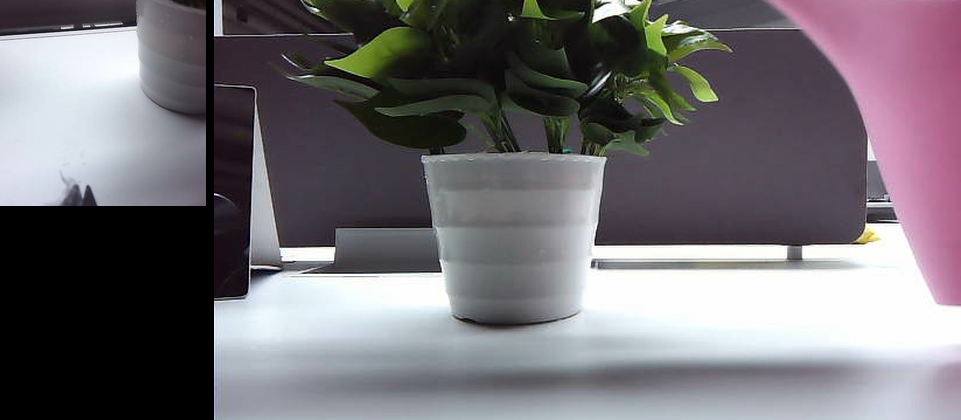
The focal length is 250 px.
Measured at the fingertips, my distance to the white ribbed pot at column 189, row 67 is 19.4 centimetres.
